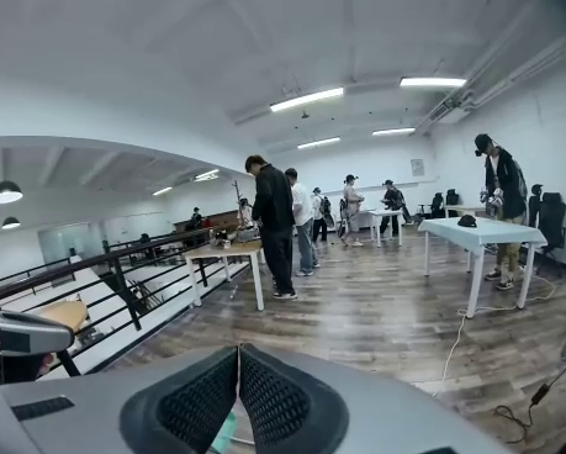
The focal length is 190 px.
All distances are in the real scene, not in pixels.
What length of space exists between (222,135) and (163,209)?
12.835 ft

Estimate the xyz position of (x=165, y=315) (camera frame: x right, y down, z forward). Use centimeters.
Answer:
(-136.4, 104.5, 176.0)

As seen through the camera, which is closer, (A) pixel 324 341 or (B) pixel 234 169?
(A) pixel 324 341

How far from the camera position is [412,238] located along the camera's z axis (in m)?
4.595

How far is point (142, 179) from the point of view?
531.9cm

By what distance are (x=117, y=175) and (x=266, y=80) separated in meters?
5.343

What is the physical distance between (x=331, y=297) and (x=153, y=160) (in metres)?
5.826

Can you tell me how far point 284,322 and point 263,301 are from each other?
395 millimetres

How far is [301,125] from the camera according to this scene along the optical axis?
5305 millimetres

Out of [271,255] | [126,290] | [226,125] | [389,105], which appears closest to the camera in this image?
[126,290]

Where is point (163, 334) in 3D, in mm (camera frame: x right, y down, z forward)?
(-1208, 1123, 1467)

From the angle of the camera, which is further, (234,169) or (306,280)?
(234,169)

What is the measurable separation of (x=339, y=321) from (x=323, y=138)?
5.666 meters

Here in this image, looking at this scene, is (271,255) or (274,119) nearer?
(271,255)

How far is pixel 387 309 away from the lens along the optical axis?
1.748 meters

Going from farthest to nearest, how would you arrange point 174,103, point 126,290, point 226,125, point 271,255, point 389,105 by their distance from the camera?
1. point 389,105
2. point 226,125
3. point 174,103
4. point 271,255
5. point 126,290

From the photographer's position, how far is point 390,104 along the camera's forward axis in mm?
4409

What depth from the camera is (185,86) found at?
2.569m

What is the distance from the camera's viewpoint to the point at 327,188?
673.2 centimetres

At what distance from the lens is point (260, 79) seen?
119.83 inches

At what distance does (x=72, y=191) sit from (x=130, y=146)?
4956 millimetres

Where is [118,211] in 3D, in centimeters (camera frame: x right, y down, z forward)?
(-545.3, -69.1, 479.0)

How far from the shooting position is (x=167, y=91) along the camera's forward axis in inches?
86.04
